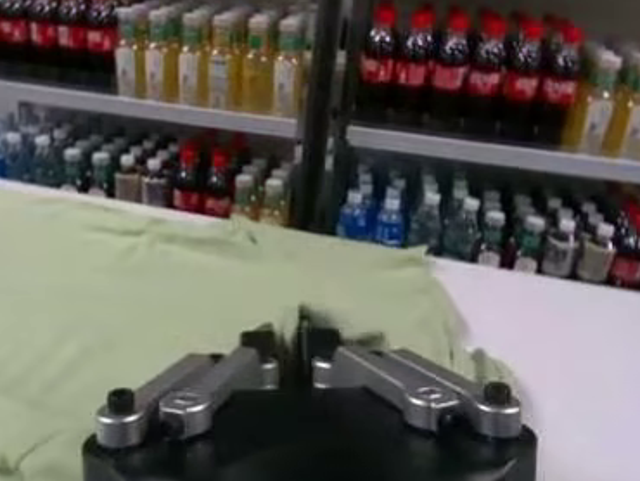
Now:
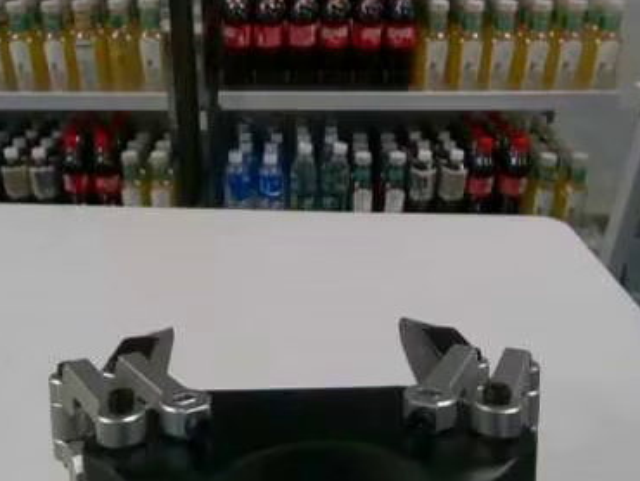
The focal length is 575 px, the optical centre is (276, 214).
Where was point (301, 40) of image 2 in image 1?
[446, 82]
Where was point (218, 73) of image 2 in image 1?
[351, 107]
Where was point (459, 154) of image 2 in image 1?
[608, 230]
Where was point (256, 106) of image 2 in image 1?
[386, 146]
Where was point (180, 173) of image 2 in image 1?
[290, 207]
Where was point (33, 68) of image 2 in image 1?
[164, 78]
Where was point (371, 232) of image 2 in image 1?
[563, 308]
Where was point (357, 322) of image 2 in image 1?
[569, 429]
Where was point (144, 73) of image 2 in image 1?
[274, 97]
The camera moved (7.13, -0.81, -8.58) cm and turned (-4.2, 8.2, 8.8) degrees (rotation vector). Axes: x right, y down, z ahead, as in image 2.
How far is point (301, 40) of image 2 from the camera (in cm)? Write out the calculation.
Match in image 1: (446, 82)
Lens distortion: small
With the camera's turn undone = (446, 82) rotated by (4.2, -8.2, -8.8) degrees = (338, 23)
Parallax in x = 338 − 301 = 37 px
Pixels from centre = 338 − 276 = 62 px
Depth = (focal length × move right − pixels from centre × move ahead) / parallax = (575 × 7.13 − 62 × (-8.58)) / 37 = (4099.75 − (-531.96)) / 37 = 4631.71 / 37 = 125.2 cm
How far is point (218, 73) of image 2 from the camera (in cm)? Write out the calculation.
Match in image 1: (351, 107)
Lens distortion: small
With the camera's turn undone = (351, 107) rotated by (4.2, -8.2, -8.8) degrees = (248, 60)
Parallax in x = 248 − 218 = 30 px
Pixels from centre = 248 − 276 = -28 px
Depth = (focal length × move right − pixels from centre × move ahead) / parallax = (575 × 7.13 − (-28) × (-8.58)) / 30 = (4099.75 − 240.24) / 30 = 3859.51 / 30 = 128.7 cm
